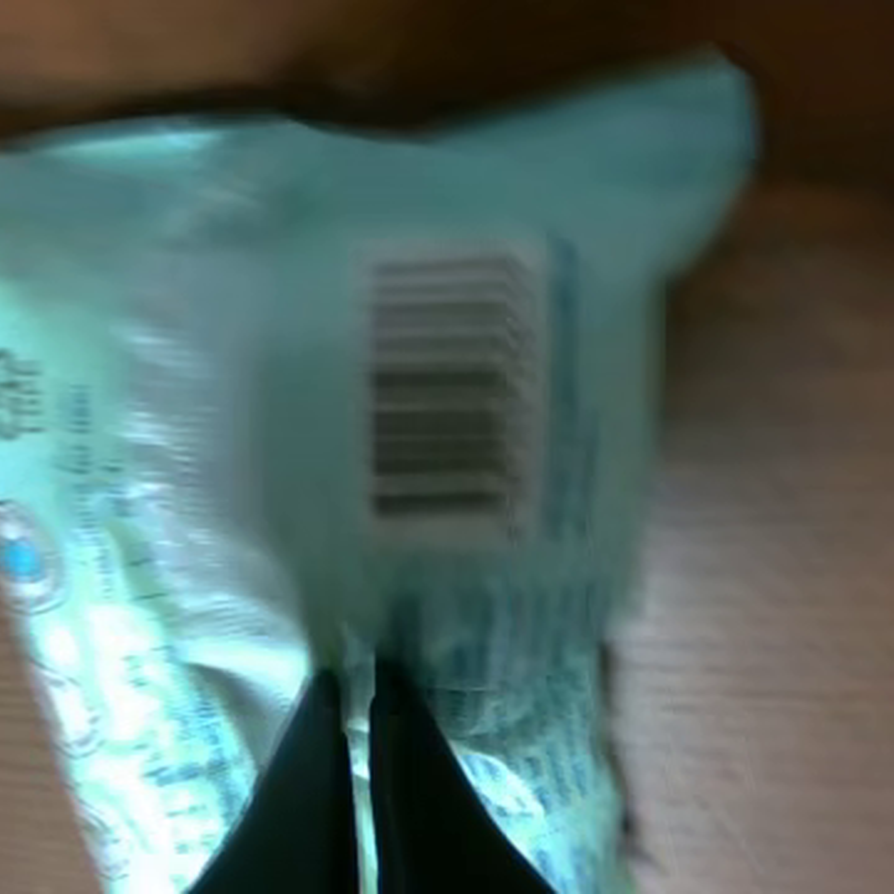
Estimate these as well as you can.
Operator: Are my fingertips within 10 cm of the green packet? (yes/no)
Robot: Yes.
